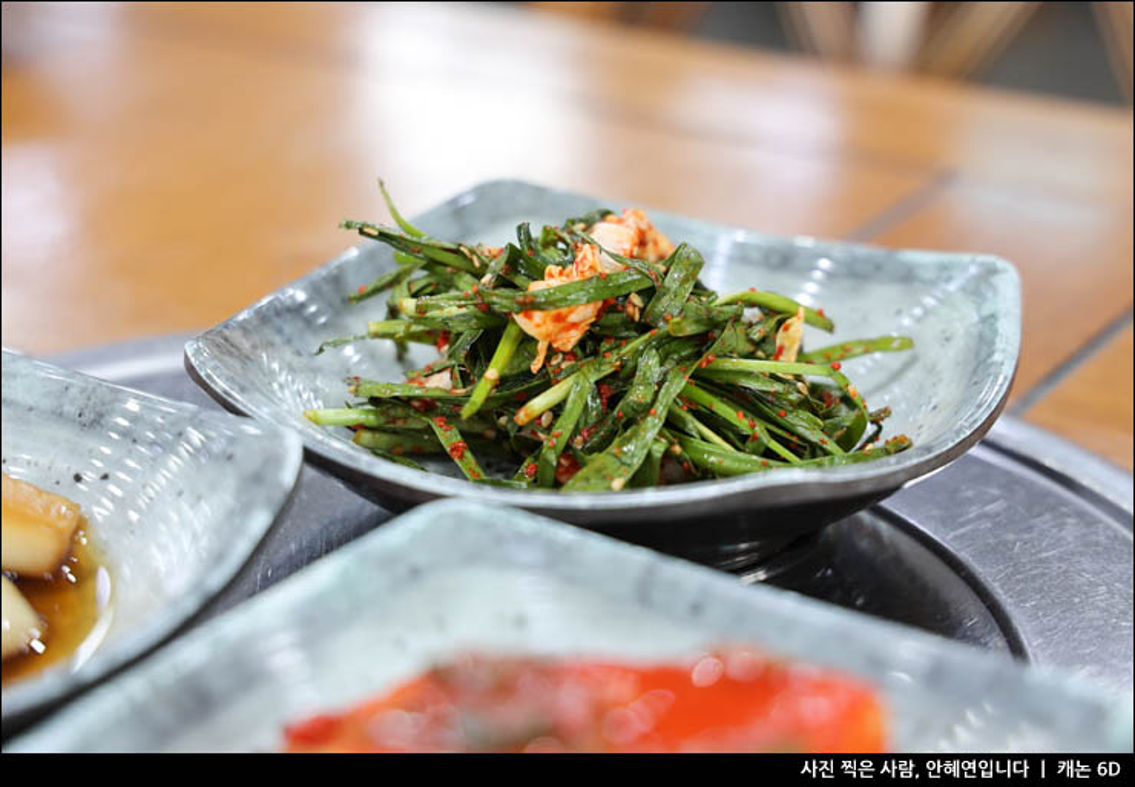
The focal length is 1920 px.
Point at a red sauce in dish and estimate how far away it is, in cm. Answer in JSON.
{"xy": [608, 709], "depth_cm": 19.9}
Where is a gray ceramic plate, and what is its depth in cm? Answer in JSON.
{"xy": [543, 609], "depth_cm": 20.8}
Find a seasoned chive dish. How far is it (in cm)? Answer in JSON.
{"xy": [600, 362], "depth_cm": 27.3}
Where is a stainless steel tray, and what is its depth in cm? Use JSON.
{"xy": [879, 559], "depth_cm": 28.0}
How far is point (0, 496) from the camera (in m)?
0.228
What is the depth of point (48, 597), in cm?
23.6
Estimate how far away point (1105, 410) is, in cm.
35.7
